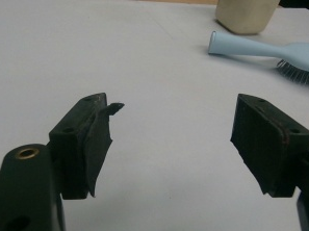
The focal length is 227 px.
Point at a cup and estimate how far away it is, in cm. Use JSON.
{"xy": [247, 12], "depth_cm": 37.4}
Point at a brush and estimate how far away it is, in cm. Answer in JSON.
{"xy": [298, 56], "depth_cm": 30.0}
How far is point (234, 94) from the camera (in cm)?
27.0
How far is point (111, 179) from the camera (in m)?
0.161
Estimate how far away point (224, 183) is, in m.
0.178
